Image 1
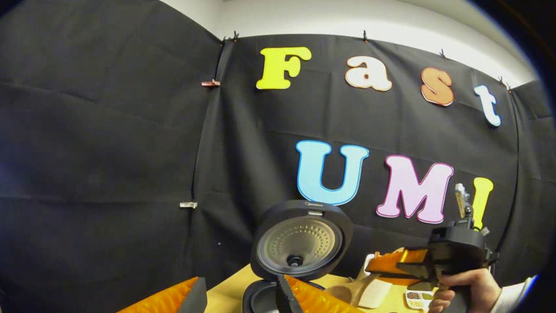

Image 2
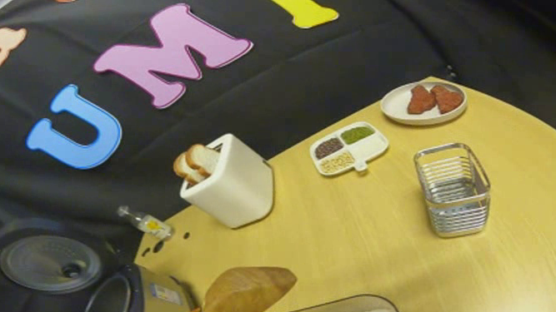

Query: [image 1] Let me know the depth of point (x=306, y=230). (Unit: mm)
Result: Its depth is about 452 millimeters.
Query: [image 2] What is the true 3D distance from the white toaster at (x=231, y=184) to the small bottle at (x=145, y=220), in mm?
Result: Close to 364 millimeters.
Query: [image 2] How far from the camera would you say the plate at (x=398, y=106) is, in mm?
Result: Close to 547 millimeters.
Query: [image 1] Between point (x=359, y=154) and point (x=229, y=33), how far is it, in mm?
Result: My estimate is 1229 millimeters.
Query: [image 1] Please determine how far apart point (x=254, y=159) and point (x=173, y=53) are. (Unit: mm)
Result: Around 734 millimeters.
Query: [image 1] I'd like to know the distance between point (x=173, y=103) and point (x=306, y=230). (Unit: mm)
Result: It comes to 839 millimeters.
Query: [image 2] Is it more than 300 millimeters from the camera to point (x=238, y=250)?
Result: yep
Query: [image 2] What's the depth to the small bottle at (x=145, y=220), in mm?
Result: I'd say 634 millimeters.
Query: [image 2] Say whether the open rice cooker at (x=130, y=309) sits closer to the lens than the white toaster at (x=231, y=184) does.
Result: yep
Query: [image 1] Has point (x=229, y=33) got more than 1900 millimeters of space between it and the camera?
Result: nope
